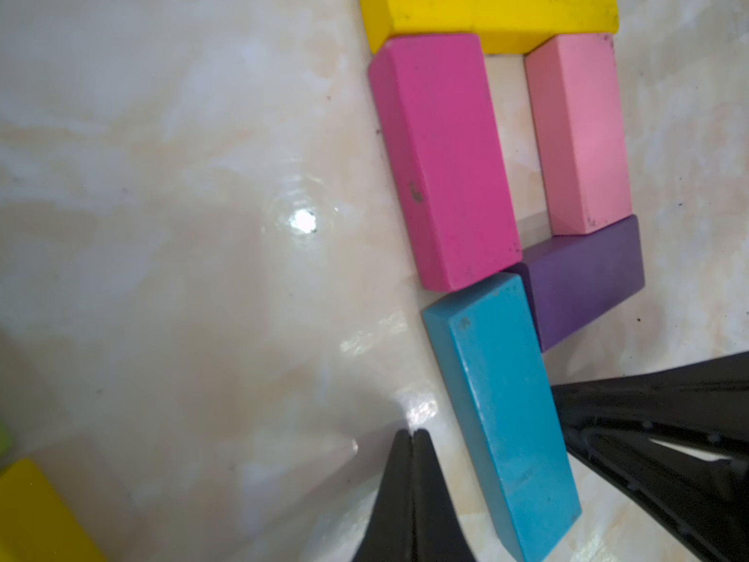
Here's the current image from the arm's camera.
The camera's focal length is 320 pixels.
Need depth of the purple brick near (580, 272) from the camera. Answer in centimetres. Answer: 10.8 centimetres
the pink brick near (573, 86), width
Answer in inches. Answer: 1.2 inches
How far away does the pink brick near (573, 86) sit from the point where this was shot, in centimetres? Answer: 10.3 centimetres
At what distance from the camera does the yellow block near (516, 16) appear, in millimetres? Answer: 90 millimetres
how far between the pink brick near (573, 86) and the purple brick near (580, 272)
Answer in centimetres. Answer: 5.6 centimetres
